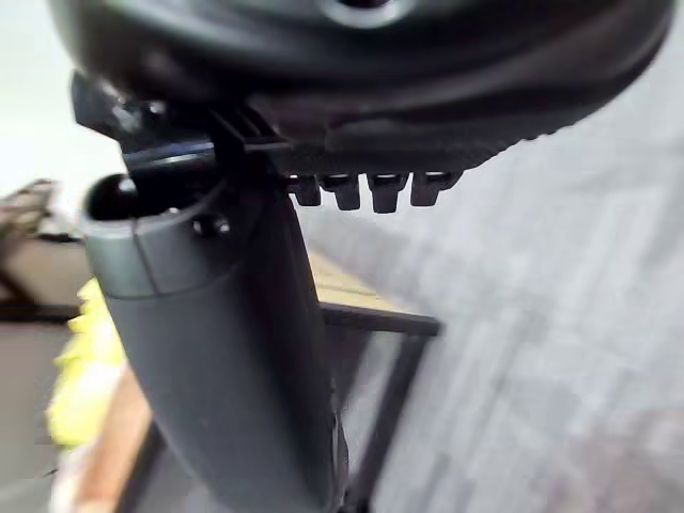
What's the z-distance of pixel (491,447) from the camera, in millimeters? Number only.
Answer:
743
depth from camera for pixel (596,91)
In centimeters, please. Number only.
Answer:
4.9
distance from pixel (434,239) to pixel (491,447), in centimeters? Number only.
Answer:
53.6
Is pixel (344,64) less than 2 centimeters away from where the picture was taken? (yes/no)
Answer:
No
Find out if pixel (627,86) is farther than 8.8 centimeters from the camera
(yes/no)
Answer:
No
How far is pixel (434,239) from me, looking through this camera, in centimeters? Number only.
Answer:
94.6
